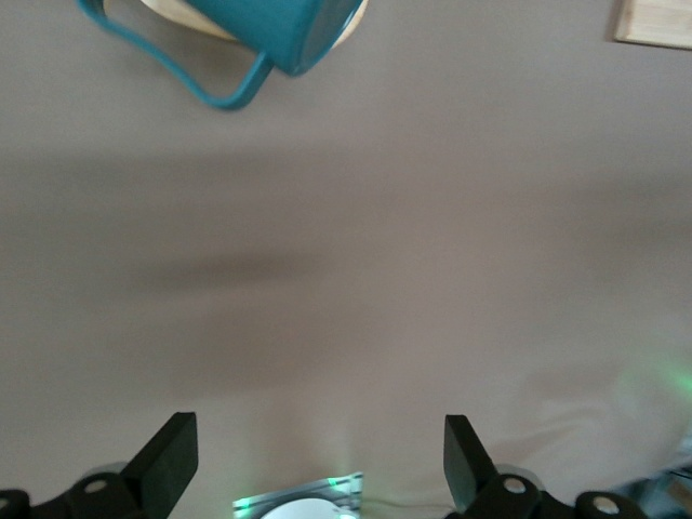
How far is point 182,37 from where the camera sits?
0.357 m

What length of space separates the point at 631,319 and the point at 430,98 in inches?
22.05

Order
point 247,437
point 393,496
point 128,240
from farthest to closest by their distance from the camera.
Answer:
point 393,496, point 247,437, point 128,240

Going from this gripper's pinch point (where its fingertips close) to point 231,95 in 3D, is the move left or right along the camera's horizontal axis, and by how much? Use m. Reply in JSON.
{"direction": "left", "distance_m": 0.096}

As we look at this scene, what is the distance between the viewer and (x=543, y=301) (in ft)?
2.079

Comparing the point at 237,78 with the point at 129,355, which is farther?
the point at 129,355

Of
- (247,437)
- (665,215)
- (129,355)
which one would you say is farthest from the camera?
(665,215)

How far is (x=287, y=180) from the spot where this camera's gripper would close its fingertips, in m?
0.315

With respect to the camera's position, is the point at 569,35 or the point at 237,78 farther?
the point at 569,35

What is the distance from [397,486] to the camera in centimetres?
70.6

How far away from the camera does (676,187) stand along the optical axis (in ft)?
2.050

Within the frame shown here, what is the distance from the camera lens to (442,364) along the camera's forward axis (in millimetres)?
621

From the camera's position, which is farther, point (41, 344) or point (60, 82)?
point (41, 344)

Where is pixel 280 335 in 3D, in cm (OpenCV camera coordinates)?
(-8.4, 8.7, 51.1)

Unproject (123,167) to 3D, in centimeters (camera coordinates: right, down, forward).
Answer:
(-20.8, -8.9, 38.3)

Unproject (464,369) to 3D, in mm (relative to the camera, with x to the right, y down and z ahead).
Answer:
(176, 161, 639)

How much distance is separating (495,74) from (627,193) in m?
0.295

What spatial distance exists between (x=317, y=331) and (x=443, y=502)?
0.483 metres

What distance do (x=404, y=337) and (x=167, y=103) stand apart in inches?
15.69

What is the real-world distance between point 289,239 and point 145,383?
236mm

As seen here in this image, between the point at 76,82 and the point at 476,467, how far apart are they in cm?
40.8

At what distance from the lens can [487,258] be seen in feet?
1.850

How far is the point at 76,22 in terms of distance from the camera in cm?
33.1

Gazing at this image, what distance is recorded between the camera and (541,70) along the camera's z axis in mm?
476

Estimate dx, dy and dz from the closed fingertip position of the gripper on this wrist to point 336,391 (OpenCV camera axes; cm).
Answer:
(-0.7, 11.4, 41.3)

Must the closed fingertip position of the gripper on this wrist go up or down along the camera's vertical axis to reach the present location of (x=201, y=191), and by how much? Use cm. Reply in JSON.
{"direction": "up", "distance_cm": 13.4}

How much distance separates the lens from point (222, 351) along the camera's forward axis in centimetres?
49.5
